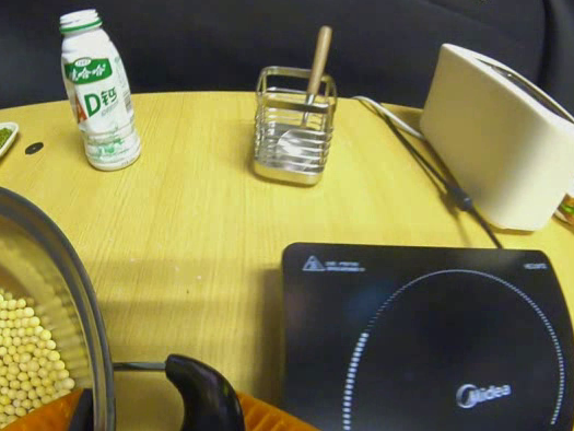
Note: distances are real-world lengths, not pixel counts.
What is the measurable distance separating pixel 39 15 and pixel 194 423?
0.693 metres

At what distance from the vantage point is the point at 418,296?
0.233 meters

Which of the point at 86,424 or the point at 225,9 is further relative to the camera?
the point at 225,9

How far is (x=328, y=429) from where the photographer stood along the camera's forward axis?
0.159m

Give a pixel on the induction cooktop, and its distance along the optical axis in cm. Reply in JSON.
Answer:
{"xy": [425, 365], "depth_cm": 19.6}

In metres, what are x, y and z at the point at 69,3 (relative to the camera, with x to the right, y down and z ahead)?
(-0.318, -0.436, 0.420)

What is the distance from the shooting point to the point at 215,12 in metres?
0.520

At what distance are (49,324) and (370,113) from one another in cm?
54.3

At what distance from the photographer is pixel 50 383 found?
0.130m

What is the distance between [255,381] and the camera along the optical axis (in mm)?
219

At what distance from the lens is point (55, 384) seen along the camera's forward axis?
0.426 ft

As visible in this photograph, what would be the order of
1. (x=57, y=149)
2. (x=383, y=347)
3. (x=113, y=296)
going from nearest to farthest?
(x=383, y=347) → (x=113, y=296) → (x=57, y=149)

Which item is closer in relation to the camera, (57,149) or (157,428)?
(157,428)

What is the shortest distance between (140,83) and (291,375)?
0.624 meters

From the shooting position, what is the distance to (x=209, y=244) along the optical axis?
1.000 feet

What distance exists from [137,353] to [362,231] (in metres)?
0.240

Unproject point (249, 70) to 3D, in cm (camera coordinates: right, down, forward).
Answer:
(-4.9, -31.4, 62.7)

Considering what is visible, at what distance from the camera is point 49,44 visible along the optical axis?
0.464m
